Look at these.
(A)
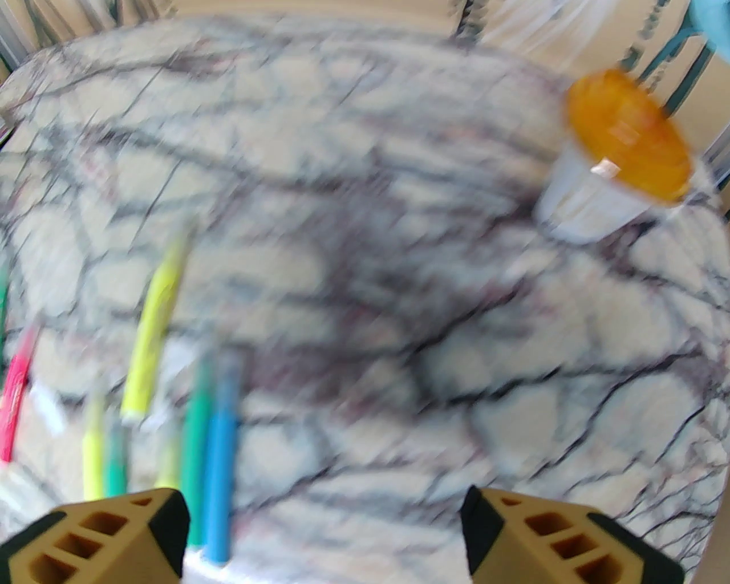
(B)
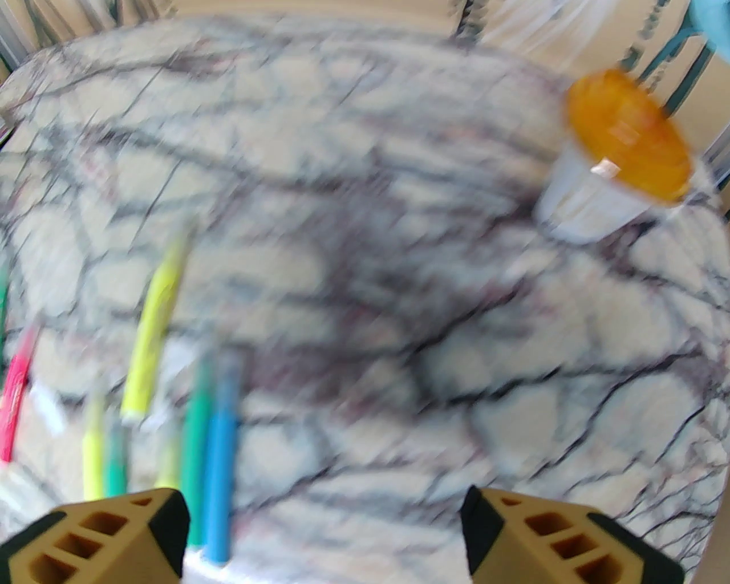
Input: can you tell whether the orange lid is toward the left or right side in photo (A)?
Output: Right
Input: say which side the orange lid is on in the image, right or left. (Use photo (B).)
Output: Right
